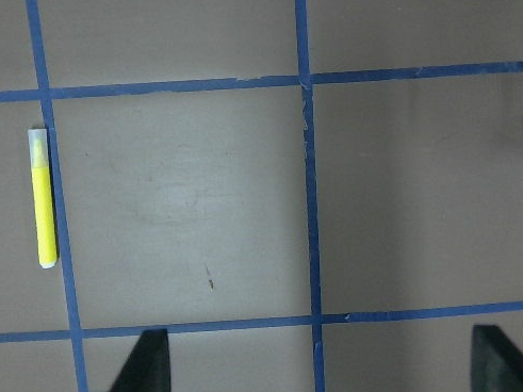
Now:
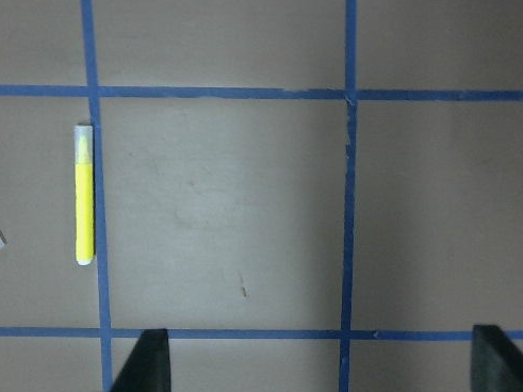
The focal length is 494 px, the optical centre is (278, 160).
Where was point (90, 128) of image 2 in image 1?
[44, 131]
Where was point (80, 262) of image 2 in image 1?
[44, 266]
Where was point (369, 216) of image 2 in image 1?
[332, 201]
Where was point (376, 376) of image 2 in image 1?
[352, 359]
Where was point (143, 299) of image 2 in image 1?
[112, 299]
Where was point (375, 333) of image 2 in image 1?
[347, 316]
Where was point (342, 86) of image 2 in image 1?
[296, 72]
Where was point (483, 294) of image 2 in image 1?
[453, 271]
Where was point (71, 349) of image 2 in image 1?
[45, 353]
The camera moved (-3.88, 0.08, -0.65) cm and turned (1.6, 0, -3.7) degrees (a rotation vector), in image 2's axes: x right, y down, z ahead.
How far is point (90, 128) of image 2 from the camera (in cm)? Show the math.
Same point in image 1: (44, 131)
Lens distortion: small
Corrected for the turn = (44, 131) rotated by (-1.6, 0, 3.7) degrees = (46, 130)
Shift in x = 46 - 90 = -44 px
Pixels from centre = 46 - 278 = -232 px
Depth = (focal length * move right - pixels from centre * move ahead) / shift = (494 * (-3.88) - (-232) * (-0.65)) / (-44) = (-1916.72 - 150.8) / (-44) = -2067.52 / (-44) = 47.0 cm
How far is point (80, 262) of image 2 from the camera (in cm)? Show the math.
Same point in image 1: (44, 266)
Lens distortion: small
Corrected for the turn = (44, 266) rotated by (-1.6, 0, 3.7) degrees = (36, 265)
Shift in x = 36 - 80 = -44 px
Pixels from centre = 36 - 278 = -242 px
Depth = (focal length * move right - pixels from centre * move ahead) / shift = (494 * (-3.88) - (-242) * (-0.65)) / (-44) = (-1916.72 - 157.3) / (-44) = -2074.02 / (-44) = 47.1 cm
